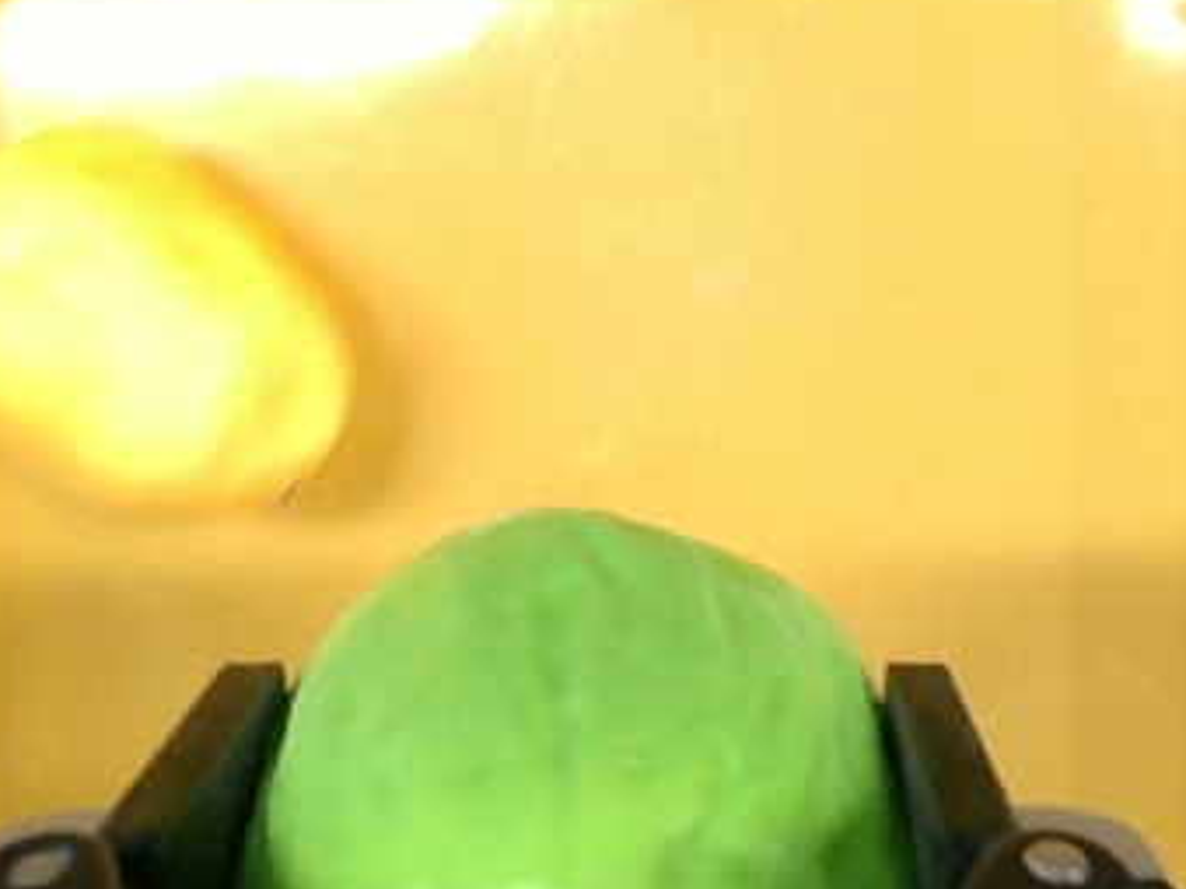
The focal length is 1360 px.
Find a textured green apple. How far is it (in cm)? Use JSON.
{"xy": [579, 834], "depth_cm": 12.3}
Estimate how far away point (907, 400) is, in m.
0.30
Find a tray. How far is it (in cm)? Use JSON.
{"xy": [890, 201], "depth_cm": 30.0}
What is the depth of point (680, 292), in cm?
30.2
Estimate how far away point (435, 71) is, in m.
0.30
